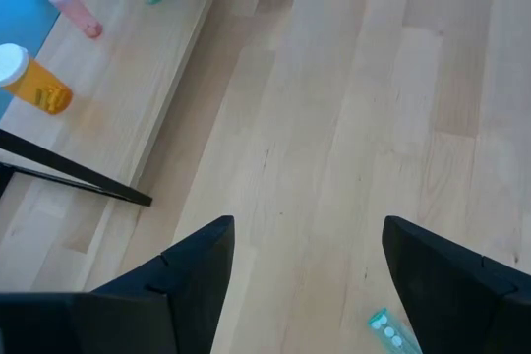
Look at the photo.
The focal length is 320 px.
Operator: Which border of the frame, left or right, lies nearest the small pink bottle at [87, 21]? Return JSON.
Robot: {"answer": "left"}
Operator: Counting everything to the gripper's left as seen by the camera, is the small orange-bodied bottle at [11, 70] one of the things counted? Return JSON.
Robot: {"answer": "yes"}
Operator: Would a gripper nudging the small pink bottle at [87, 21] straight to the image's closest side edge push it right or left? Return JSON.
Robot: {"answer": "left"}
Operator: Suppose the image were accidentally flipped left-to-right. On which side of centre would the small orange-bodied bottle at [11, 70] then be, left or right? Return JSON.
Robot: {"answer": "right"}
